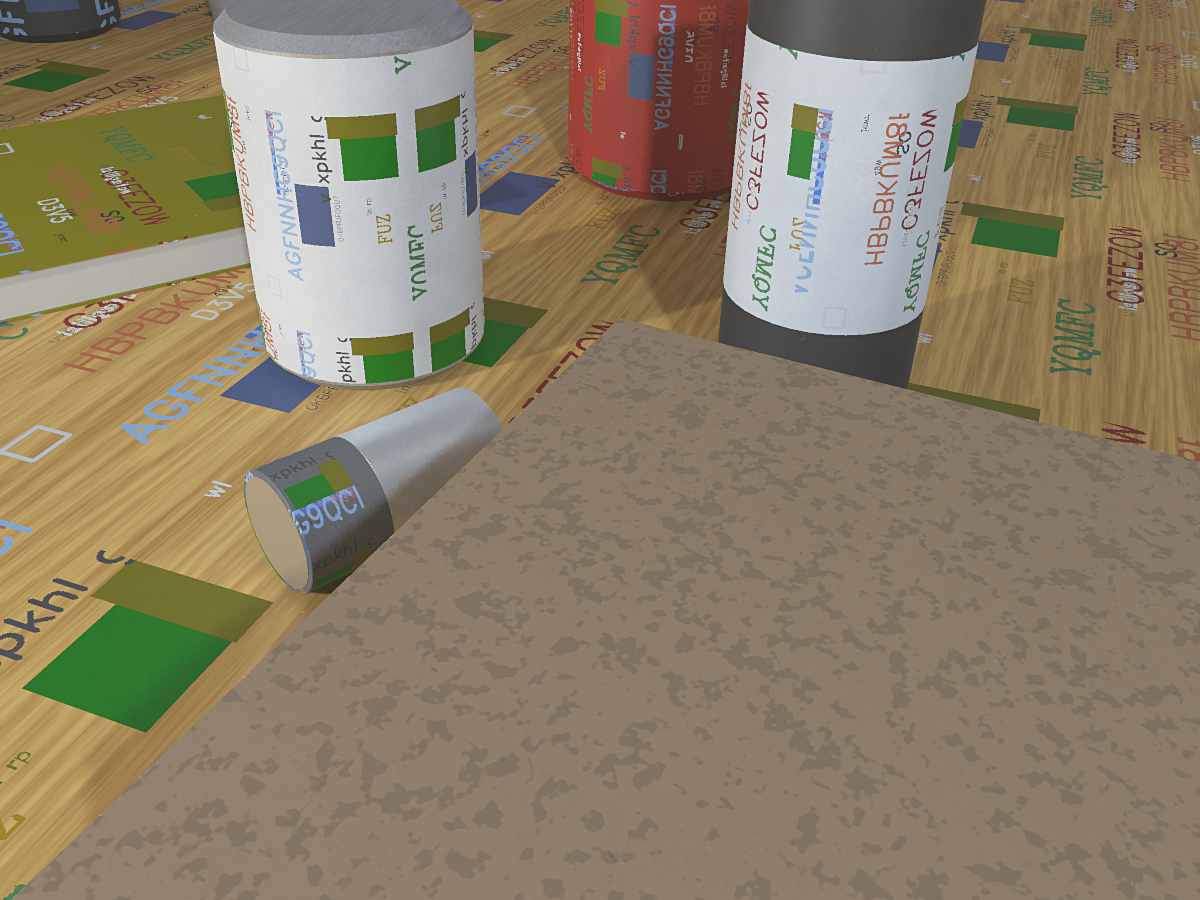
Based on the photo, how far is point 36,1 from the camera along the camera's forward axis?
0.669 meters

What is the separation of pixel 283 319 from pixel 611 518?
0.186 m

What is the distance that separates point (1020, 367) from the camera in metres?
0.387

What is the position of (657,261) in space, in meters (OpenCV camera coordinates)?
(0.023, -0.074, 0.451)

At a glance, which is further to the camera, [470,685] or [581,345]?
[581,345]

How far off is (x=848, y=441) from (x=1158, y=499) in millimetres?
58

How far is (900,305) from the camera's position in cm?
31.9

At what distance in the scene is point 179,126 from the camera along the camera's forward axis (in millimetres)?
517

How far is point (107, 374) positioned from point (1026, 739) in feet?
1.011

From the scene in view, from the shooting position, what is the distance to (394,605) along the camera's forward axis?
0.187 m

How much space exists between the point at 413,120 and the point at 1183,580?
0.745ft

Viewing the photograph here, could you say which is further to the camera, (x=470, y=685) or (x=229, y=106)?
(x=229, y=106)

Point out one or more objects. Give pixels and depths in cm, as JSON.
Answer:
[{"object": "battery", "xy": [361, 486], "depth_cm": 27.4}]

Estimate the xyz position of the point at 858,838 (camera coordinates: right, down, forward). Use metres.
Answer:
(0.034, 0.051, 0.151)

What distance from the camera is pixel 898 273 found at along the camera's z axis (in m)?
0.312

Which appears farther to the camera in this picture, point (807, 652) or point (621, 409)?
point (621, 409)

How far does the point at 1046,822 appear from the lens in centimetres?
15.4

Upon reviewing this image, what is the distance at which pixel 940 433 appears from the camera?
0.233 metres
